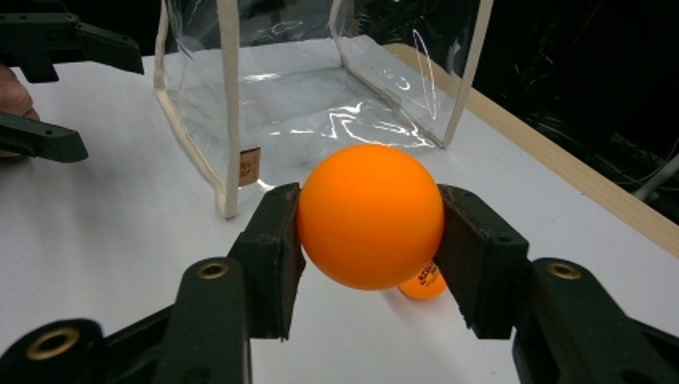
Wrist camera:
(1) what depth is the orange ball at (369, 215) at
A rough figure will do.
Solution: The orange ball at (369, 215) sits 71 millimetres from the camera.
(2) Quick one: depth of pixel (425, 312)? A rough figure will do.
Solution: The depth of pixel (425, 312) is 242 millimetres.
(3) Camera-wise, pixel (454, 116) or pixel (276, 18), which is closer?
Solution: Comparing how far pixel (454, 116) and pixel (276, 18) are from the camera, the nearer is pixel (454, 116).
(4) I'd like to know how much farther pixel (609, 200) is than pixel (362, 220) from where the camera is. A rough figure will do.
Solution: Measured from the camera, pixel (609, 200) sits behind pixel (362, 220) by 324 millimetres.
